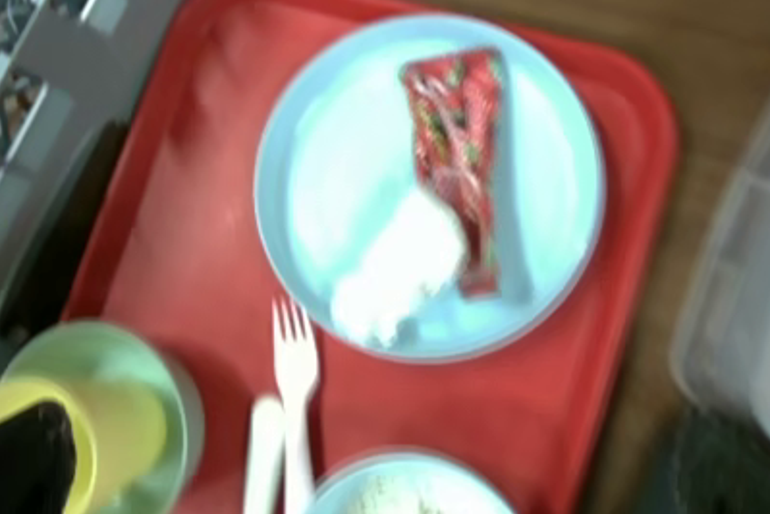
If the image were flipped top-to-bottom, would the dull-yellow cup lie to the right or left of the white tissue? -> Left.
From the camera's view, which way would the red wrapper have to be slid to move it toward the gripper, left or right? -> Left.
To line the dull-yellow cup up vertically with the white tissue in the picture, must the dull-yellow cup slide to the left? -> No.
